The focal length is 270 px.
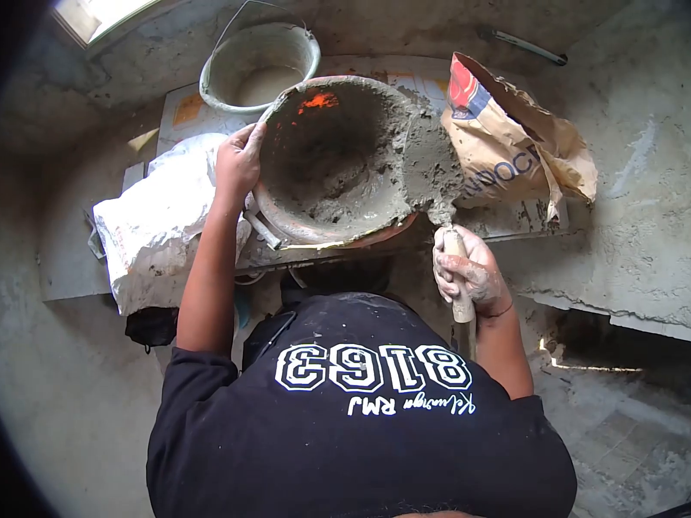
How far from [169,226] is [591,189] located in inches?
31.45

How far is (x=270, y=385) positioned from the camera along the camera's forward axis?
219 millimetres

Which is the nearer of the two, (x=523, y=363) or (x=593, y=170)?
(x=523, y=363)

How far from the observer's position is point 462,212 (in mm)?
574

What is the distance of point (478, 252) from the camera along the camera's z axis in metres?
0.304

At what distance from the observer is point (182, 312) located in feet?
1.082

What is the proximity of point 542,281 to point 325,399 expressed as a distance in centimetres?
91.8

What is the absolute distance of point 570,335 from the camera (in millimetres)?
1470

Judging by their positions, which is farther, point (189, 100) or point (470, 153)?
point (189, 100)

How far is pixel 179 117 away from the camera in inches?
21.00

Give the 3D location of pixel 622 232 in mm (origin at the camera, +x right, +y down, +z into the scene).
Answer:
(687, -68, 386)

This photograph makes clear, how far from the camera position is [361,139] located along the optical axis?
0.536 metres

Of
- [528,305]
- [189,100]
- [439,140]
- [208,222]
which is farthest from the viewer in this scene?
[528,305]

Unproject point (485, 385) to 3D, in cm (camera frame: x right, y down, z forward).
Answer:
(14.2, 13.4, 22.7)

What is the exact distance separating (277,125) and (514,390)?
0.566 m

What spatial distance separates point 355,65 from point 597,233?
0.806 m

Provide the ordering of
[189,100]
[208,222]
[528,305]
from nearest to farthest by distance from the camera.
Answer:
[208,222] < [189,100] < [528,305]

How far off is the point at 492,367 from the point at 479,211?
395 millimetres

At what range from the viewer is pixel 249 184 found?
352mm

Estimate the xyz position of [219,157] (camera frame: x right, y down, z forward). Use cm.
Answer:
(-18.7, -14.5, 33.8)

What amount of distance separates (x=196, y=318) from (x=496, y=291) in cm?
39.6

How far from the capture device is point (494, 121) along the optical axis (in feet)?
1.120

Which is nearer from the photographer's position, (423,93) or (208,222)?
(208,222)
